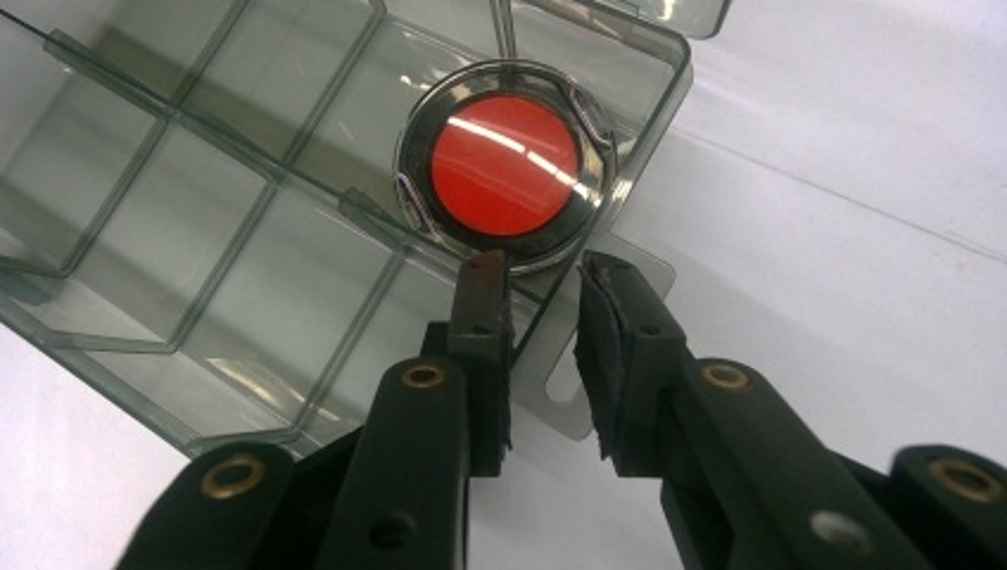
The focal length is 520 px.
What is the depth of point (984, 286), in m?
0.13
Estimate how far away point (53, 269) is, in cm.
16.5
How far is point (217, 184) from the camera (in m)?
0.16
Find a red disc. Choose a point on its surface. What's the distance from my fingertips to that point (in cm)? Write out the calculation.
Where the fingertips would meet: at (543, 324), depth ≈ 11.2 cm
Red disc: at (504, 148), depth ≈ 14.0 cm
Forward = object depth - fingertip depth = 14.0 - 11.2 = 2.8 cm
Right of the fingertips ≈ -0.8 cm
Down from the fingertips ≈ -4.6 cm
Total distance = sqrt(forward^2 + right^2 + down^2) = sqrt(2.8^2 + (-0.8)^2 + (-4.6)^2) = 5.4 cm
